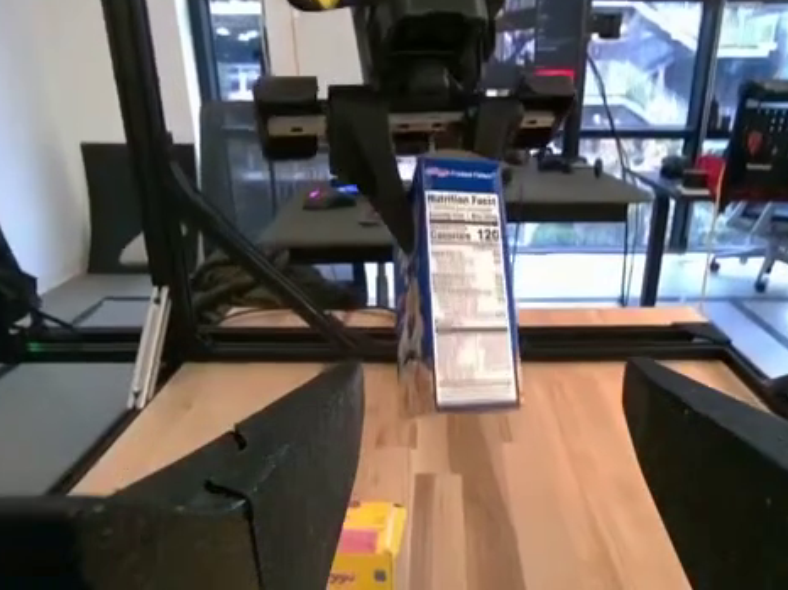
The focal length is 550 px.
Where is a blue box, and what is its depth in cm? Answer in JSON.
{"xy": [459, 354], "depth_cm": 24.1}
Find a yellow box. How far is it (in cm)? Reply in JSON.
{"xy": [372, 533], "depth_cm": 29.7}
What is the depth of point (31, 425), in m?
2.066
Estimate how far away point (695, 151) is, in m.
3.681
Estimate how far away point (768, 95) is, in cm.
208.1
